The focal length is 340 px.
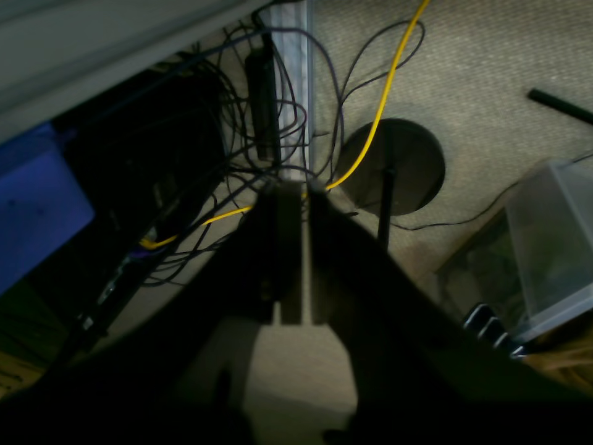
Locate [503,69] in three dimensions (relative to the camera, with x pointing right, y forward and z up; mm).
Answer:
(341, 549, 252)

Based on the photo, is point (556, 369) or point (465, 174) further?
point (465, 174)

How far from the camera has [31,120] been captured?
0.519ft

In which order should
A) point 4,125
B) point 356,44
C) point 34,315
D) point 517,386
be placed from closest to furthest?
point 517,386, point 4,125, point 34,315, point 356,44

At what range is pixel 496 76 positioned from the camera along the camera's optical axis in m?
0.559

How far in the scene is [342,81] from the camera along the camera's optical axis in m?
0.631

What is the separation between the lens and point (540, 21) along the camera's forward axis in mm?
499

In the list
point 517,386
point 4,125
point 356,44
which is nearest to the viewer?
point 517,386

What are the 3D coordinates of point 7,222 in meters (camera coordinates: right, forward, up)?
(-0.118, 0.139, 0.000)

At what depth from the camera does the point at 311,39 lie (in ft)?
1.950

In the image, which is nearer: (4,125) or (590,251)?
(4,125)

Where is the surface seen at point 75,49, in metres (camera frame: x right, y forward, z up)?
(-0.110, 0.169, 0.086)

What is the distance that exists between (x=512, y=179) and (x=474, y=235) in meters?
0.149

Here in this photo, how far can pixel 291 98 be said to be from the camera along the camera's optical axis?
653mm

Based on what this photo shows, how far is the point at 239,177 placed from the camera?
2.577 feet

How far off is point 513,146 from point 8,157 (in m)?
0.718

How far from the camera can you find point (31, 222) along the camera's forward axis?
14.8 cm

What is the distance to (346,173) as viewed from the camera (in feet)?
2.379

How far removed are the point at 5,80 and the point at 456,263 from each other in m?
0.808

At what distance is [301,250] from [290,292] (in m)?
0.012

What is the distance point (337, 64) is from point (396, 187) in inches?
10.80

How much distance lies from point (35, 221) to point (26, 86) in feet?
0.197

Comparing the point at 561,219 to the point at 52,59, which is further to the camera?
the point at 561,219
